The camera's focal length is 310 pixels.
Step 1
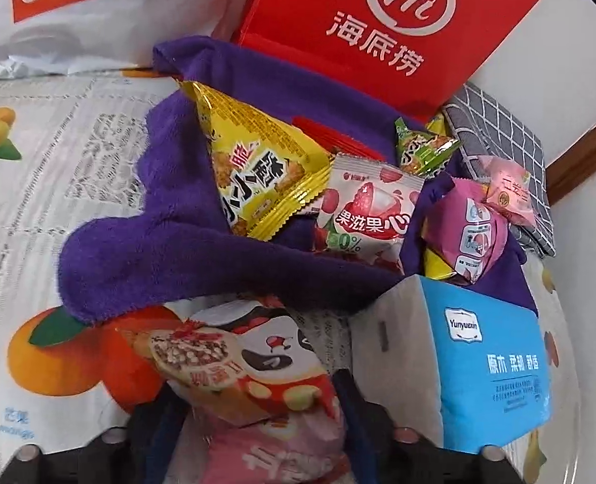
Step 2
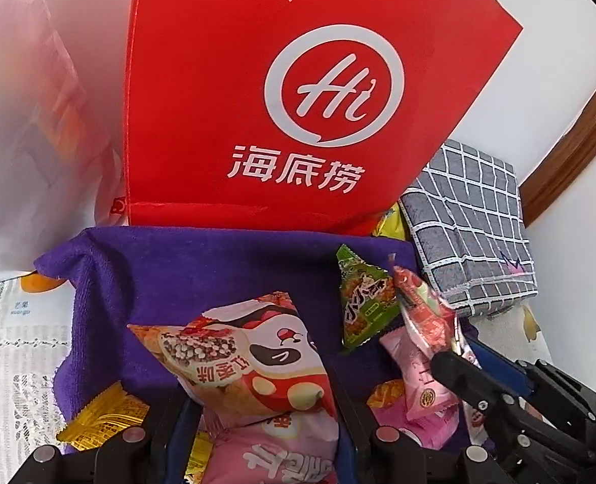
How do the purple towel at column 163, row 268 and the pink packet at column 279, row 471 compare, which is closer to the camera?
The pink packet
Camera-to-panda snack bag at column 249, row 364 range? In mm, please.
About 85 millimeters
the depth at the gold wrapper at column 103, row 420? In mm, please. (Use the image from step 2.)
About 104 millimeters
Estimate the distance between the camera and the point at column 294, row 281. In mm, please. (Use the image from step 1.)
About 135 millimeters
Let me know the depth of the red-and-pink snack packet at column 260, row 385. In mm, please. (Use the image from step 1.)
About 79 millimeters
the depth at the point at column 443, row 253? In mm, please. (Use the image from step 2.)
About 277 millimeters
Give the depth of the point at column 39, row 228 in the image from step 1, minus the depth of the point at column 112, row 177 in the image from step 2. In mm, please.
-100 millimeters
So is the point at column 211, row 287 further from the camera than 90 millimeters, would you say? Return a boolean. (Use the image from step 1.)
True
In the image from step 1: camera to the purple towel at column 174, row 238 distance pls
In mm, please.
About 108 millimeters
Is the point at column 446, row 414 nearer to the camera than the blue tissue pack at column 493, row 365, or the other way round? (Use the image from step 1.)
The point at column 446, row 414
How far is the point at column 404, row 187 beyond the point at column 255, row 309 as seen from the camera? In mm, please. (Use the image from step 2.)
About 141 millimeters
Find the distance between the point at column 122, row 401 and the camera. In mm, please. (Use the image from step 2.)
About 131 millimeters
